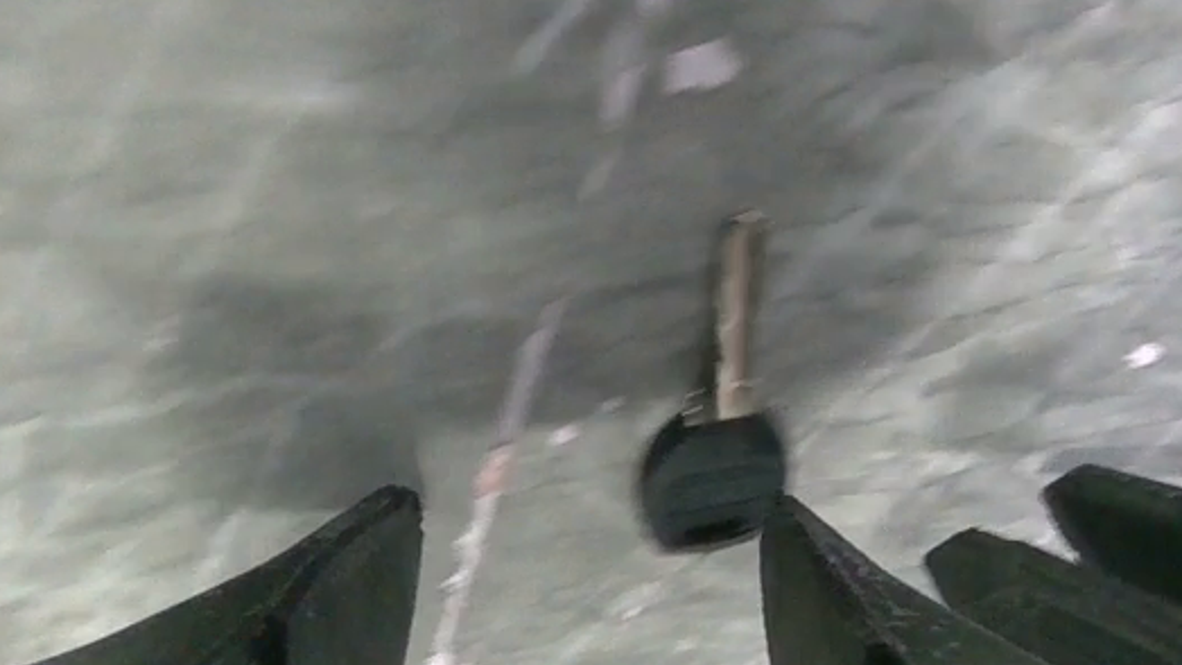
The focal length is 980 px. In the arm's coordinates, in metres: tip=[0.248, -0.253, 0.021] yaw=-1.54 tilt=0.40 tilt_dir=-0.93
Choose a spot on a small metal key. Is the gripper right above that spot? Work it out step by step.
Small metal key: pixel (713, 478)
Spot straight below the gripper: (567, 460)
Gap right in the image ≈ 0.024 m
Gap up in the image ≈ -0.005 m
Image right, in the arm's axes = (cos(yaw), sin(yaw)) = (cos(-1.54), sin(-1.54)) = (0.031, -1.000)
Image up, in the arm's axes = (-sin(yaw), cos(yaw)) = (1.000, 0.031)
Move = gap right · image right + gap up · image up = 0.024 · (0.031, -1.000) + (-0.005) · (1.000, 0.031) = (-0.004, -0.024) m
Target = tip + move = (0.248, -0.253) + (-0.004, -0.024) = (0.244, -0.277) m
Distance to move = √((-0.004)² + (-0.024)²) = 0.024 m
Lined up (within 0.02 m)? 0.024 ≥ 0.02, so no
